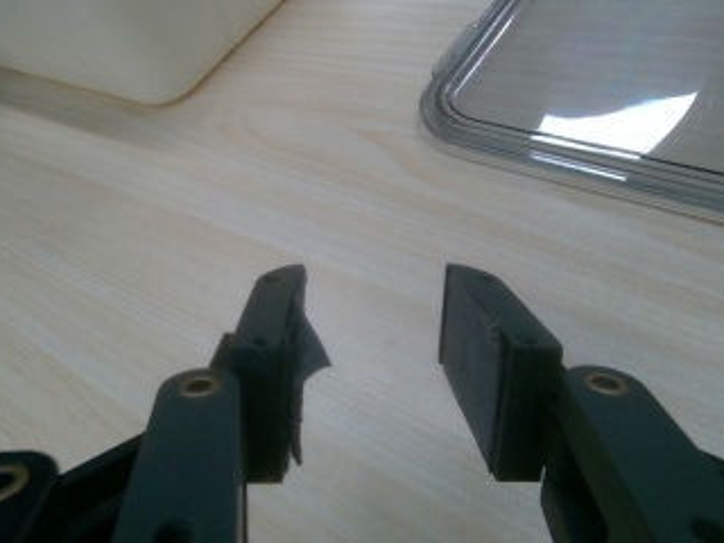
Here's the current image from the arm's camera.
Relative to the camera, the spot at pixel [292, 134] sits at a depth of 233 millimeters.
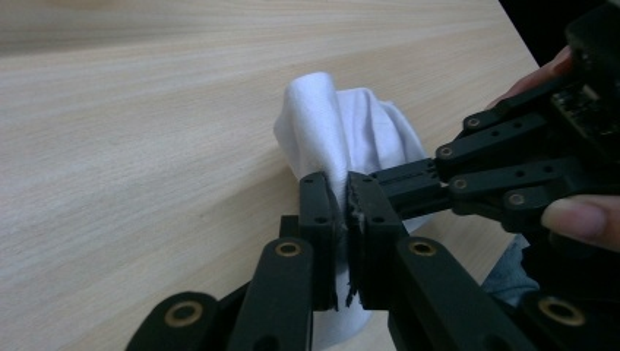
Relative to the camera, the spot at pixel [208, 187] sits at a depth of 146 millimeters.
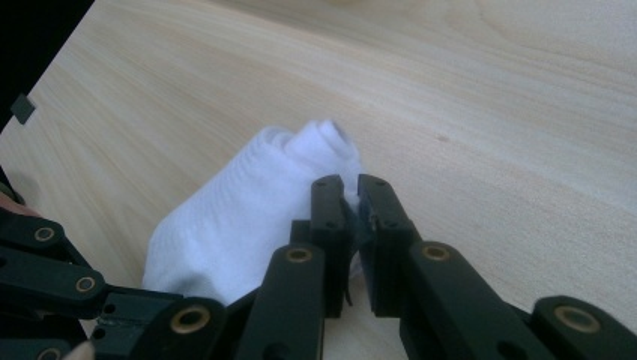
Relative to the camera, the spot at pixel [514, 281] sits at a depth of 111 millimeters.
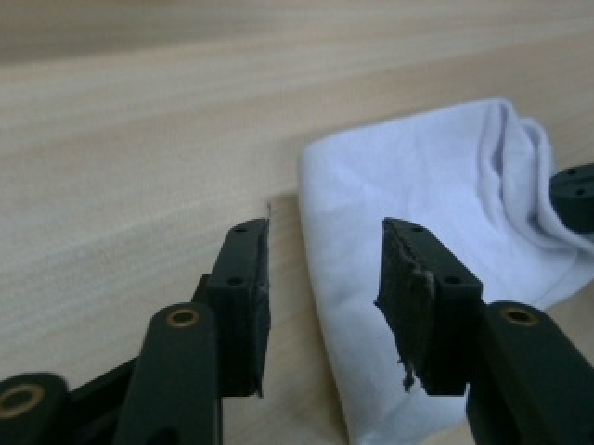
Relative to the camera, the spot at pixel [472, 358] sits at a depth of 70 millimeters.
